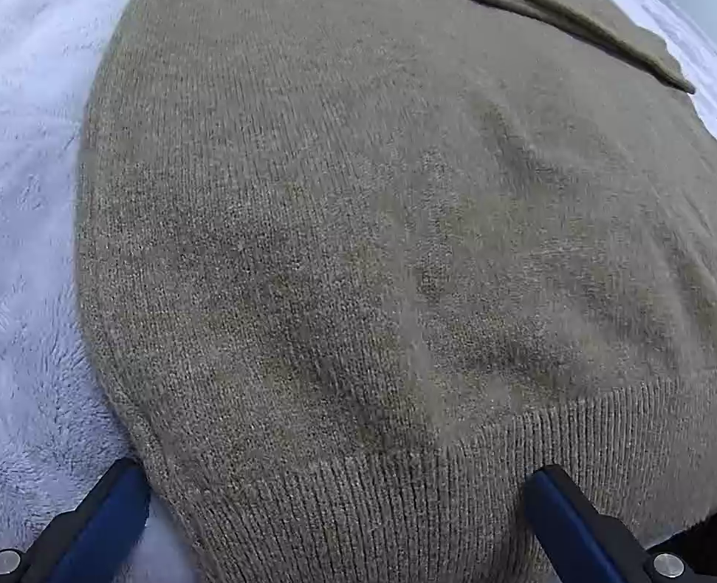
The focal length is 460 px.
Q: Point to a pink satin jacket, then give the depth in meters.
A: can't see any pink satin jacket
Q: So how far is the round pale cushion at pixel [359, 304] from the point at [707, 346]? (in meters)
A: no round pale cushion in this image
Q: How far off is the point at [419, 219] from whoever took this picture? (in meters)
A: 0.122
Q: How far away does the olive knit at pixel [407, 216] sit from the point where this was shot? (in meters)
A: 0.121
